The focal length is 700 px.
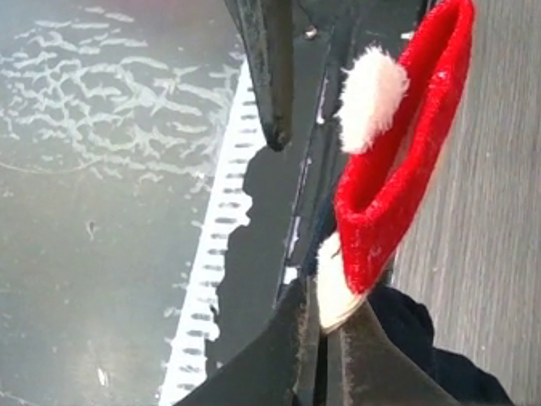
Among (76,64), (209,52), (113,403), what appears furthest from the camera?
(76,64)

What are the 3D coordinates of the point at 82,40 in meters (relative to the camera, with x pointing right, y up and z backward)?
(-0.157, 0.137, -0.605)

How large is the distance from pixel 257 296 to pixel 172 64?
0.684 ft

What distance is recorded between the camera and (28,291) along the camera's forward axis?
0.527 meters

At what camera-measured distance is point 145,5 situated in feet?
1.924

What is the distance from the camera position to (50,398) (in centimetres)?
48.2

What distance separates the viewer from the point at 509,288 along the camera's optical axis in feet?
1.224

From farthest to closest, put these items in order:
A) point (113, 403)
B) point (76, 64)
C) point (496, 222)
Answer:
point (76, 64) > point (113, 403) > point (496, 222)

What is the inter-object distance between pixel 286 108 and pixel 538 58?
296 millimetres

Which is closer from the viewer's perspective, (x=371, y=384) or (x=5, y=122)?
(x=371, y=384)

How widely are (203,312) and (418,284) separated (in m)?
0.142

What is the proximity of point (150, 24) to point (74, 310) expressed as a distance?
0.235m

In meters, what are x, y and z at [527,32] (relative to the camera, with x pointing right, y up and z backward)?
(0.162, 0.107, -0.426)

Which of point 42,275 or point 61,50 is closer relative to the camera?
point 42,275

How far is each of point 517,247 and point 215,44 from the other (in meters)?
0.279

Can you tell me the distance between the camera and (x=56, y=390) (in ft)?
1.582

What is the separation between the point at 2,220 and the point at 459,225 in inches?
14.23

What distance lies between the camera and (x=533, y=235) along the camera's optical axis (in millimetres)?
378

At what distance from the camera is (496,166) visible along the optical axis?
0.402m

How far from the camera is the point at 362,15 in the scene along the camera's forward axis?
0.485m

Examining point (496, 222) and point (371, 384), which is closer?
point (371, 384)

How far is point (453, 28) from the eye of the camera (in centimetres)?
13.0

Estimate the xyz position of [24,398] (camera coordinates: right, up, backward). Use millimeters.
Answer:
(-167, -135, -492)
